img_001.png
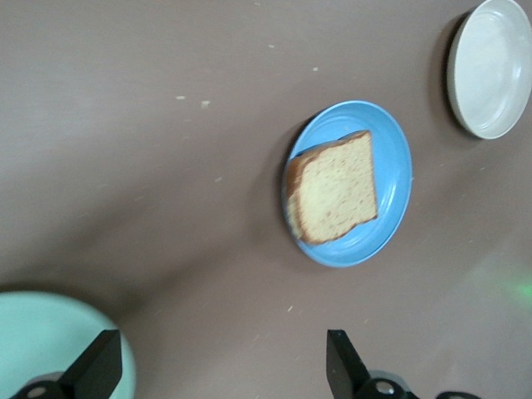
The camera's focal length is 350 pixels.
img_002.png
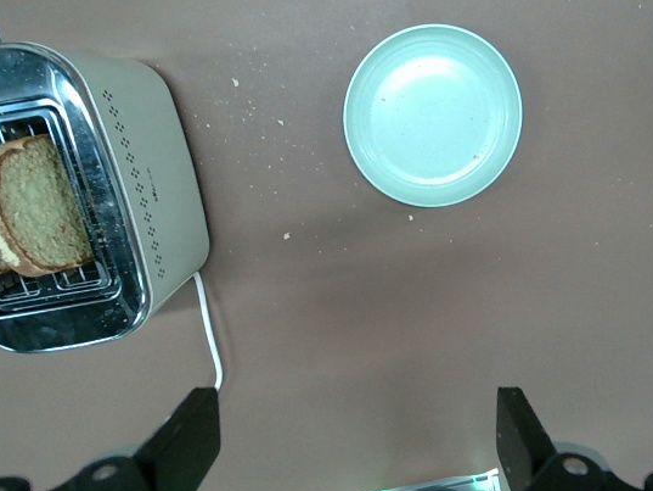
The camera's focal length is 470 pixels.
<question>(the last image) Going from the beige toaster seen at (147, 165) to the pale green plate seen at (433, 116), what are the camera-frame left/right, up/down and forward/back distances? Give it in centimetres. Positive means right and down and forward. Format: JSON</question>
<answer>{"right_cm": 27.3, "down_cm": -6.8, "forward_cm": 11.3}</answer>
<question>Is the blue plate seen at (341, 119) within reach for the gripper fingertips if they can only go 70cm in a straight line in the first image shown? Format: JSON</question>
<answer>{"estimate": true}</answer>
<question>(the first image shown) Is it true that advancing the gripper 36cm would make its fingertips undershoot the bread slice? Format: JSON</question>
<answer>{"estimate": false}</answer>
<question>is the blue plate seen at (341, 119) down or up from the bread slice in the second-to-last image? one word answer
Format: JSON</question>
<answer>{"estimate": "up"}</answer>
